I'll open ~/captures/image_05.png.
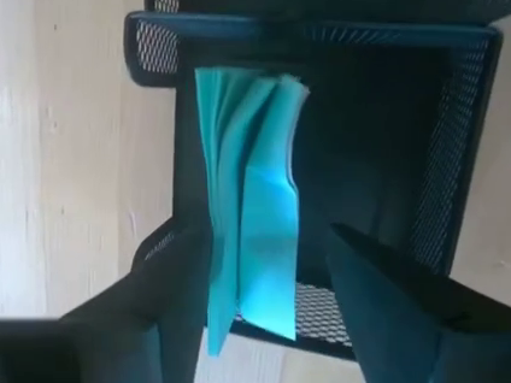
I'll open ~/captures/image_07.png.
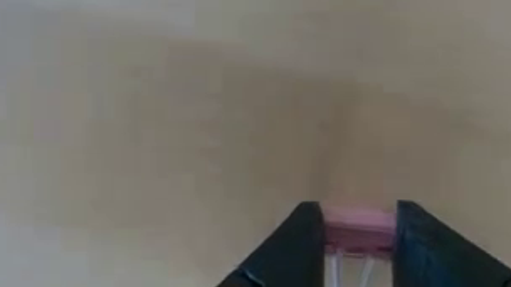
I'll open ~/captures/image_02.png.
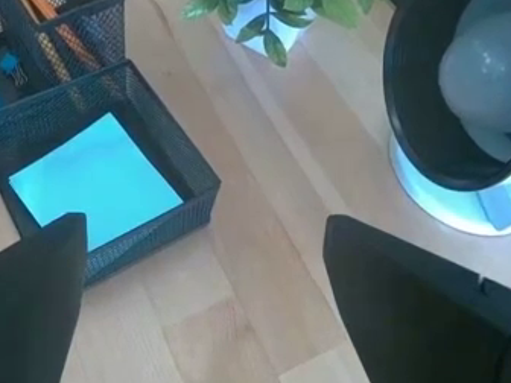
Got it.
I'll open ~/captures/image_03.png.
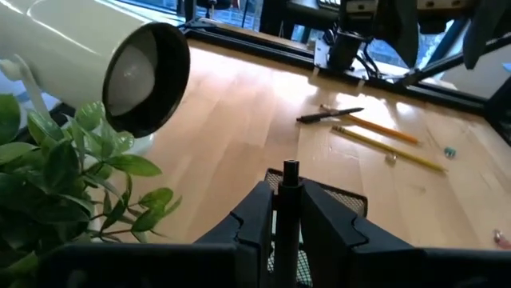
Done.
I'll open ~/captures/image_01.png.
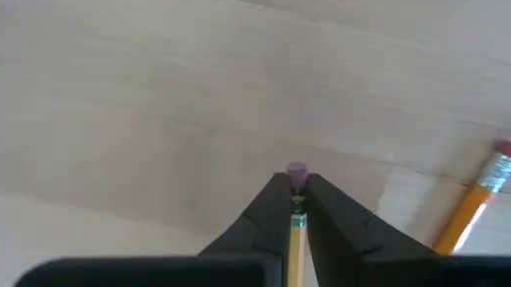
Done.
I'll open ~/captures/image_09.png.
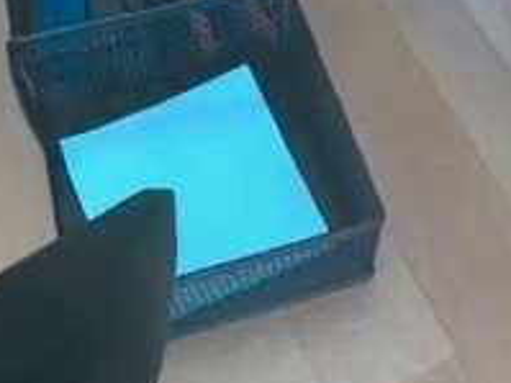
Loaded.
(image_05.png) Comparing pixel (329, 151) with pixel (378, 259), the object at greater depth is pixel (329, 151).
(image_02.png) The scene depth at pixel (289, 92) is 37.0 cm.
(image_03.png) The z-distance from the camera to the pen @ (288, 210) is 10.3 cm.
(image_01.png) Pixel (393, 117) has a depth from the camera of 11.5 cm.
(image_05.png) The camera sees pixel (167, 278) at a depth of 7.4 cm.
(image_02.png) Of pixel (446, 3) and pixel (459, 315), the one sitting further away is pixel (446, 3).
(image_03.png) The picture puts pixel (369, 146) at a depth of 42.7 cm.
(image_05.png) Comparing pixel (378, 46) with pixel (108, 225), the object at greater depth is pixel (108, 225).
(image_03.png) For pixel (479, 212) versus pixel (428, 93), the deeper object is pixel (428, 93).
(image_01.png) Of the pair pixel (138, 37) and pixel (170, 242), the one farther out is pixel (170, 242).
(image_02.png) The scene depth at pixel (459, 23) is 28.3 cm.
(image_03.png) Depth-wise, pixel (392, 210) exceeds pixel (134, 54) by 9.2 cm.
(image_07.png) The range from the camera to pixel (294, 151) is 11.3 cm.
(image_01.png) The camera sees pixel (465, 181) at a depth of 12.0 cm.
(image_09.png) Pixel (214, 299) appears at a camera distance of 27.9 cm.
